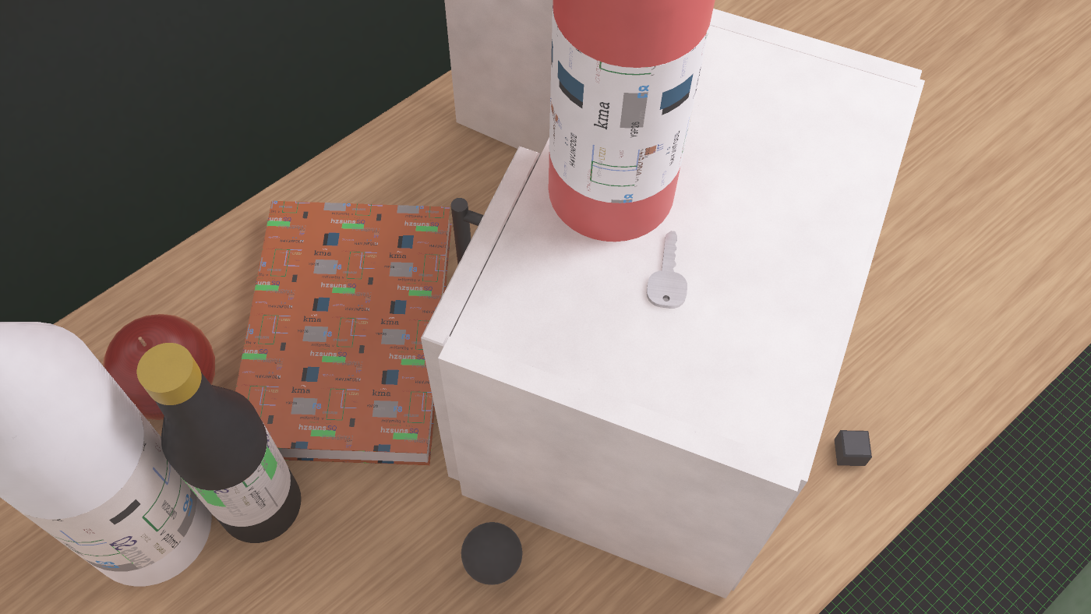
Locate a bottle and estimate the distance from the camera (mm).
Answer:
[220, 447], 634 mm

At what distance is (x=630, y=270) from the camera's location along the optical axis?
61.2 cm

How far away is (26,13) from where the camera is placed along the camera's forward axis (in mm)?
948

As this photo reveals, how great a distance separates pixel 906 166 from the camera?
3.065 feet

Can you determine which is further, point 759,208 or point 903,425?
point 903,425

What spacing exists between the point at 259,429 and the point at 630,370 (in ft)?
0.795

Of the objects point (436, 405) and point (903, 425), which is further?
point (903, 425)

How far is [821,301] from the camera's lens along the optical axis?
60.4 cm

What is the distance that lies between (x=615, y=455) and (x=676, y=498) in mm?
50

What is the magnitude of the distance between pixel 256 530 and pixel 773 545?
0.368m

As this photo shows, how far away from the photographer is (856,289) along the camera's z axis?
23.95 inches

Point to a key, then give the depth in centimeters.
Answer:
(667, 279), 60.7 centimeters

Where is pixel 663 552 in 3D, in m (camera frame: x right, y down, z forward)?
(0.079, 0.165, 0.717)

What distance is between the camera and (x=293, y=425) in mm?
783

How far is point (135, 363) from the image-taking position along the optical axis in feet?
2.480

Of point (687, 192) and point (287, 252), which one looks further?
point (287, 252)

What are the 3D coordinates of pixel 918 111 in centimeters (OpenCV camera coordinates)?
(33.8, -17.7, 96.4)

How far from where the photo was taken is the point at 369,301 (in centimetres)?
83.4

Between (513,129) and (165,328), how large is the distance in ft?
1.087
